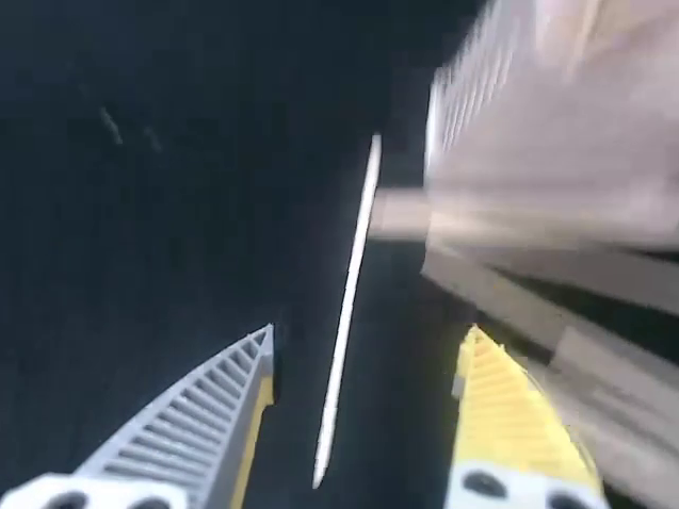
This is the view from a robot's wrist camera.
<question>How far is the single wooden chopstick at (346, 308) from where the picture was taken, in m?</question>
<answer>About 0.308 meters from the camera.</answer>
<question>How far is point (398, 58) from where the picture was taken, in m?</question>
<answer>About 0.352 meters from the camera.</answer>
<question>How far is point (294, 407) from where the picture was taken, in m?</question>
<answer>About 0.292 meters from the camera.</answer>
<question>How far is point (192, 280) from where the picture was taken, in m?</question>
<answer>About 0.317 meters from the camera.</answer>
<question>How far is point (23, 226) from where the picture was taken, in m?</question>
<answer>About 0.328 meters from the camera.</answer>
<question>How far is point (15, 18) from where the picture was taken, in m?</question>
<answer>About 0.374 meters from the camera.</answer>
